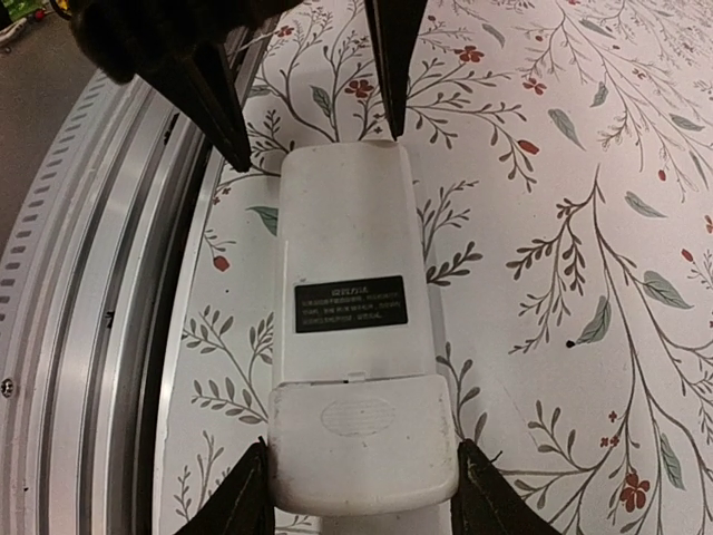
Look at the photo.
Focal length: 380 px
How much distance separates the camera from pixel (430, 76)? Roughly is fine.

Along the camera's viewing axis, pixel (430, 76) is 20 cm out.

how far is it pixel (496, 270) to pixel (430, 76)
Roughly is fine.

Measured in 3D, the distance from pixel (496, 270) to pixel (430, 76) is 12 cm.

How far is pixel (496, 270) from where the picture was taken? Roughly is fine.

Pixel (496, 270) is at a depth of 15 cm.

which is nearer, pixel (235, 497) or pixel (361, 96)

Of pixel (235, 497) and pixel (361, 96), the lower depth value goes to pixel (235, 497).

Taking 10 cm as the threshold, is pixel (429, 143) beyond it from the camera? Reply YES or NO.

YES

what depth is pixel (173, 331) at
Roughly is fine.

Along the camera's viewing axis, pixel (173, 331) is 15 cm out.

